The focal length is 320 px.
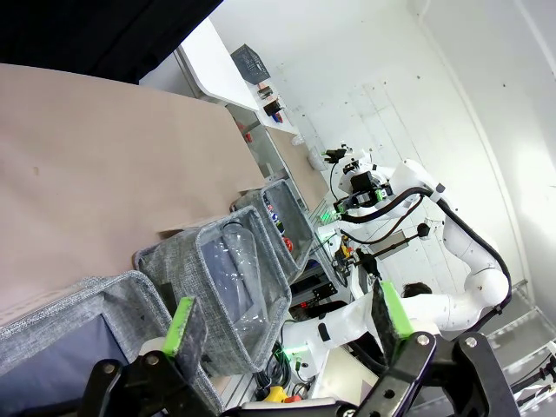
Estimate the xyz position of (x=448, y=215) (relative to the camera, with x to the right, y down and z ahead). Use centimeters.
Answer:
(44.1, 0.3, 73.9)

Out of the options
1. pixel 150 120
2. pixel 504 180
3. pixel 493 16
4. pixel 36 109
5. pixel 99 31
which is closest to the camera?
pixel 36 109

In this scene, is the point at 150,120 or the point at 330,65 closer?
the point at 150,120

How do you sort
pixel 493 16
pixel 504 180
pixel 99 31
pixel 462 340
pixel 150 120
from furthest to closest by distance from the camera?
pixel 504 180
pixel 493 16
pixel 150 120
pixel 99 31
pixel 462 340

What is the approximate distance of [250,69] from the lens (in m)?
1.901

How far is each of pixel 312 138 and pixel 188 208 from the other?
2874 millimetres

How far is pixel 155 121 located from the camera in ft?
2.048

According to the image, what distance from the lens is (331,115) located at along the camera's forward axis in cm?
320.4

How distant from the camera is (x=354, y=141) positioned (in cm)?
320.2

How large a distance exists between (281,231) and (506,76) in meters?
2.243

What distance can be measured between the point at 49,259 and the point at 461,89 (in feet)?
11.247

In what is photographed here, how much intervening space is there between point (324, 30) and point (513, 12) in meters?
2.001

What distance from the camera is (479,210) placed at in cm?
285.9

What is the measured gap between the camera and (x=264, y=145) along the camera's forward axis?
1.863 m

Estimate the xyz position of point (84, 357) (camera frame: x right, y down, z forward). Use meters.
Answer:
(-0.212, 0.157, 0.274)

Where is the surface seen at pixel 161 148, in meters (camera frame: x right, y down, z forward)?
(-0.240, -0.133, 0.604)

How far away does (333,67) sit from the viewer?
305.0 cm

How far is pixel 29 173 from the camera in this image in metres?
0.306

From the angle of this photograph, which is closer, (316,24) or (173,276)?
(173,276)

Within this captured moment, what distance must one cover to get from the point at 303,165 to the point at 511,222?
7.795ft

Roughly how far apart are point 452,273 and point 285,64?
289.9cm

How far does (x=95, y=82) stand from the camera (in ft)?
1.584
